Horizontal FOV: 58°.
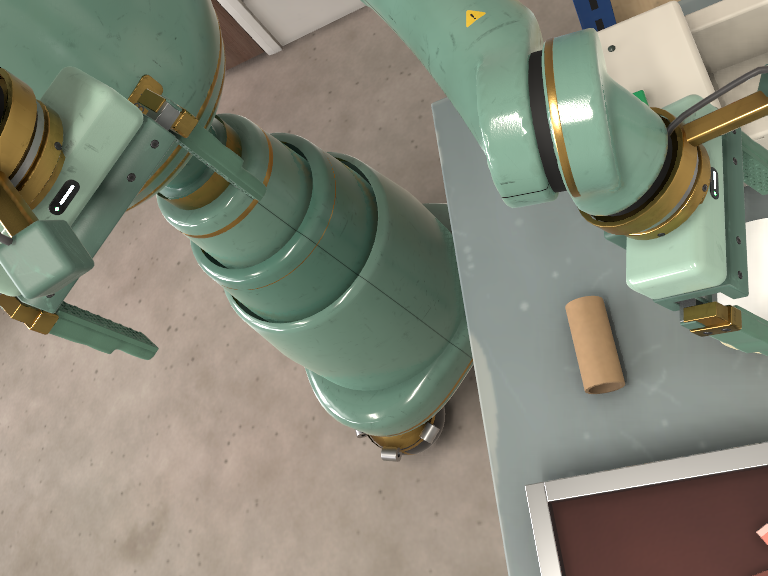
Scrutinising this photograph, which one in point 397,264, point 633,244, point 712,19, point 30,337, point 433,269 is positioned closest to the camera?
point 633,244

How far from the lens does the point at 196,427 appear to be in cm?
173.8

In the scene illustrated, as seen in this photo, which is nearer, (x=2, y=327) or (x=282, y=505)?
(x=282, y=505)

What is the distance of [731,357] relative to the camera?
53.3 cm

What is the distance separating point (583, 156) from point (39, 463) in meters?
2.028

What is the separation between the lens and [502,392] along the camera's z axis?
0.606 meters

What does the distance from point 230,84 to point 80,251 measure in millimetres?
2013

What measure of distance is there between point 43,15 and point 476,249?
42.3 cm

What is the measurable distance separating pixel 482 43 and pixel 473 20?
0.058 ft

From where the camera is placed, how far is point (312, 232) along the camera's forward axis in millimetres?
930

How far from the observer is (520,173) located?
0.325 meters

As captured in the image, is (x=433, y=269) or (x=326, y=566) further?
(x=326, y=566)

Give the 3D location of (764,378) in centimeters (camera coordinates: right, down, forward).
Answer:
(28.4, 6.8, 51.7)

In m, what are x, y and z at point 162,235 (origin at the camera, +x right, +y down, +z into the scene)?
(-0.657, -0.156, 2.056)

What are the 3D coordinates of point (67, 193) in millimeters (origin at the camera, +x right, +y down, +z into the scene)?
(-151, -45, 330)

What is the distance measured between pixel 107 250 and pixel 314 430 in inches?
39.58

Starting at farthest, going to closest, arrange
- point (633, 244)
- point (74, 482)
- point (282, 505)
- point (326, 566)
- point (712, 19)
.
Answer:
point (74, 482) > point (282, 505) > point (326, 566) > point (712, 19) > point (633, 244)

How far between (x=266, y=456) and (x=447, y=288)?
2.328ft

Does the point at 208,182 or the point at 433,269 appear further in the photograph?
the point at 433,269

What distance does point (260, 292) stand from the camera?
0.972 metres

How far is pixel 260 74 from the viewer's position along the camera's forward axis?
6.930ft

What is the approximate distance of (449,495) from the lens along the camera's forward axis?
1380 millimetres

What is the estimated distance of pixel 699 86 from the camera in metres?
0.515
